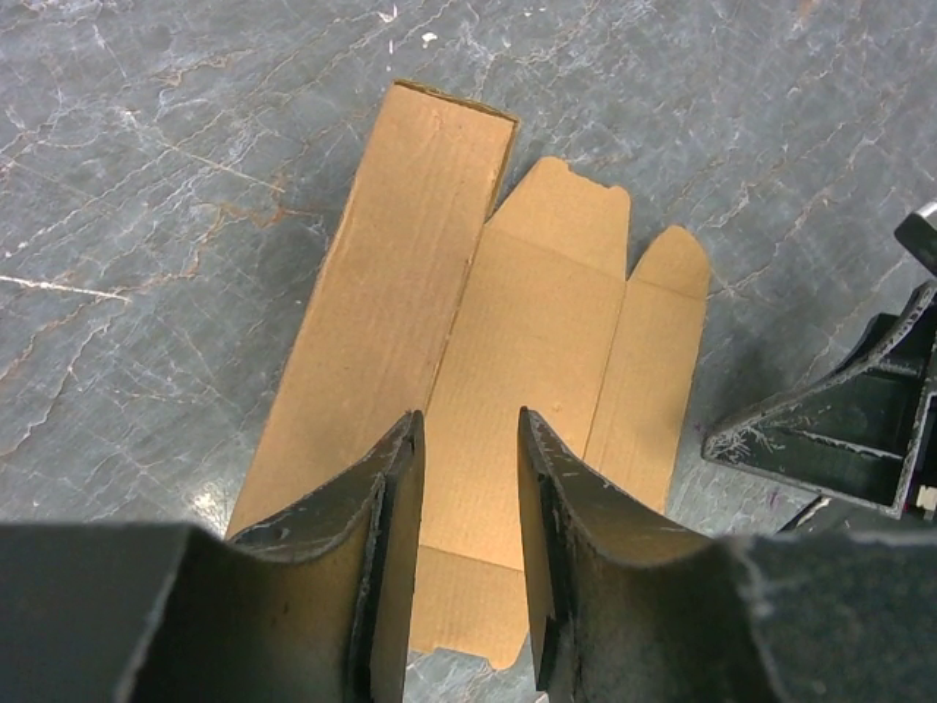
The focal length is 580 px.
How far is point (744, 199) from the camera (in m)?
0.363
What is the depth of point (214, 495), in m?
0.264
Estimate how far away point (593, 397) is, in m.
0.317
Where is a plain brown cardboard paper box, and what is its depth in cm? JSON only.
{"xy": [415, 325], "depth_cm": 20.0}
